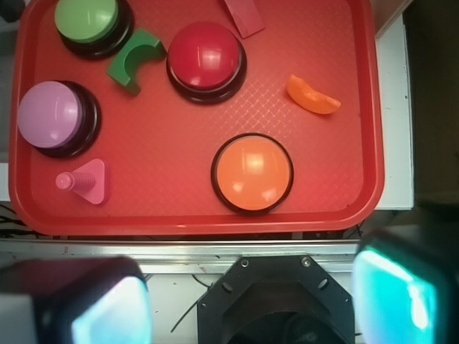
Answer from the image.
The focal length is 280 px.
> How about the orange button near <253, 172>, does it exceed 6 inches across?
No
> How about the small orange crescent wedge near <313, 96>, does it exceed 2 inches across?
No
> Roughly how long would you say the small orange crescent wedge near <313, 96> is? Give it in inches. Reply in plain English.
The object referred to as the small orange crescent wedge near <313, 96> is roughly 2.4 inches long.
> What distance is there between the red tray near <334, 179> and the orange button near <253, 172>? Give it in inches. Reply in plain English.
The red tray near <334, 179> and the orange button near <253, 172> sit about 3.9 inches from each other.
